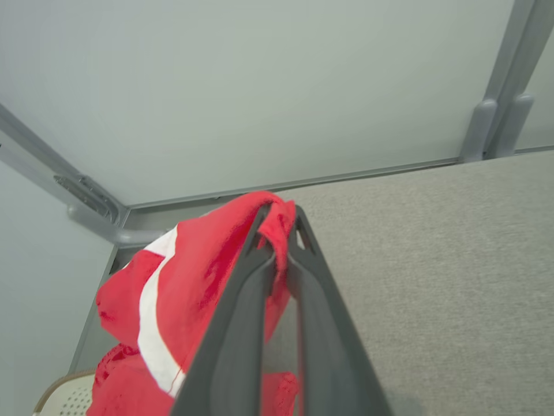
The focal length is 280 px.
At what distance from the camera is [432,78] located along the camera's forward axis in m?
0.495

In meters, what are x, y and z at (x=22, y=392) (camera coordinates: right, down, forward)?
(-0.492, 0.359, 0.519)

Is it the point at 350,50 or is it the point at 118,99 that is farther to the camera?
the point at 118,99

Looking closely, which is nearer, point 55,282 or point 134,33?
point 134,33

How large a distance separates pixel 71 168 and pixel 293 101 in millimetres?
591

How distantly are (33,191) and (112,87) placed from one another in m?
0.301

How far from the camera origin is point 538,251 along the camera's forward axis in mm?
250

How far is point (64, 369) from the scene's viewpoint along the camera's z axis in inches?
24.25

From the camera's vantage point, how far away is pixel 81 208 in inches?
27.73

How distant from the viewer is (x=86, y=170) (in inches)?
28.67

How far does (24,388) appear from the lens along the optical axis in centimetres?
52.4

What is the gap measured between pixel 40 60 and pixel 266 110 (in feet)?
1.391

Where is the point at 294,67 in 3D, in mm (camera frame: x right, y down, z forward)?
(31, -247, 487)

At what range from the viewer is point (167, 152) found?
26.23 inches

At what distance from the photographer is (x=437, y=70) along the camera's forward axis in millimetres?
482

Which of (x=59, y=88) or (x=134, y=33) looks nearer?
(x=134, y=33)

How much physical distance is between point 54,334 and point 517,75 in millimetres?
1063

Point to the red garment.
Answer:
(179, 289)
